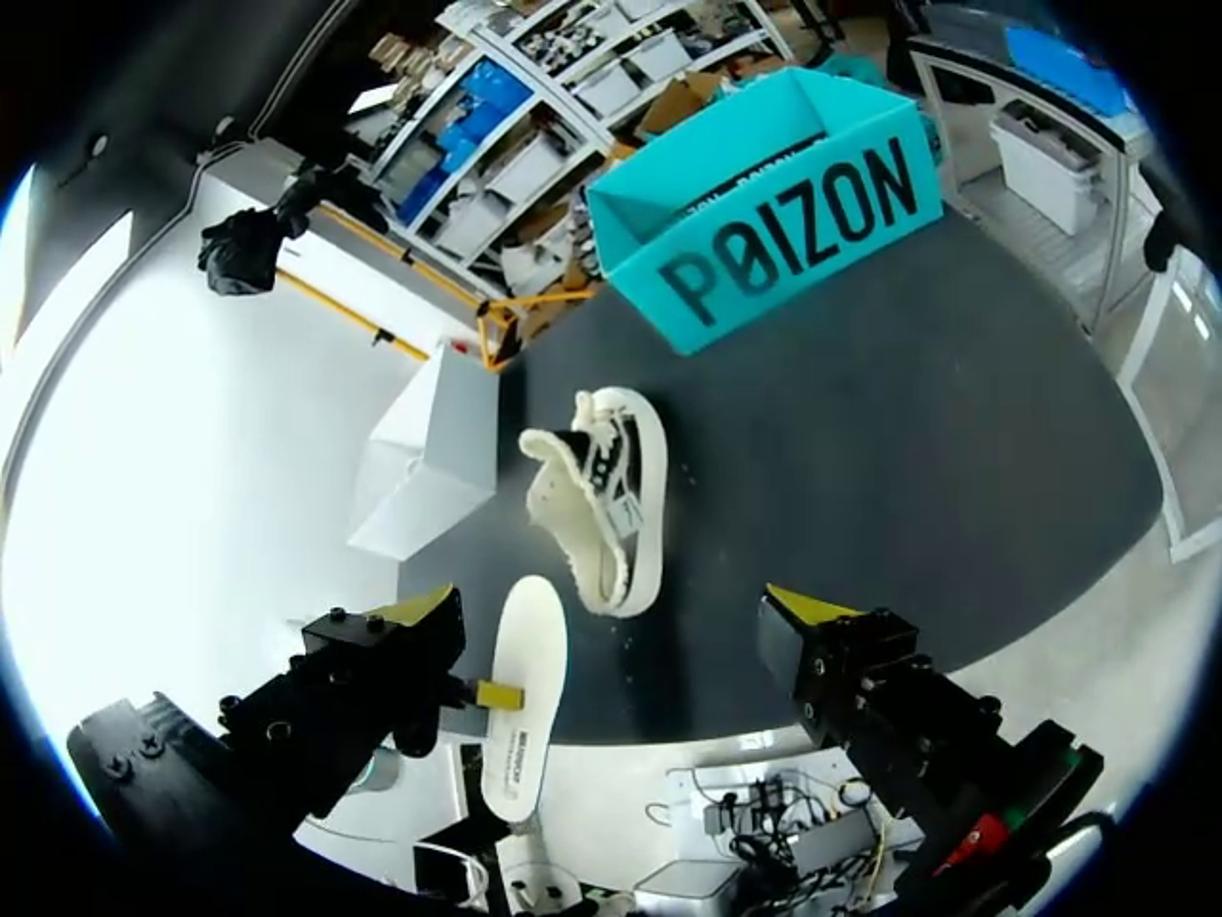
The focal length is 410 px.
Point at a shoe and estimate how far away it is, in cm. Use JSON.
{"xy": [608, 497], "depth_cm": 37.2}
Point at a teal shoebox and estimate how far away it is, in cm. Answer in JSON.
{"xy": [783, 218], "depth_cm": 32.1}
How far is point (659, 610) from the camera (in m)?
0.375
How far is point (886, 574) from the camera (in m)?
0.252
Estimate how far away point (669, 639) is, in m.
0.354
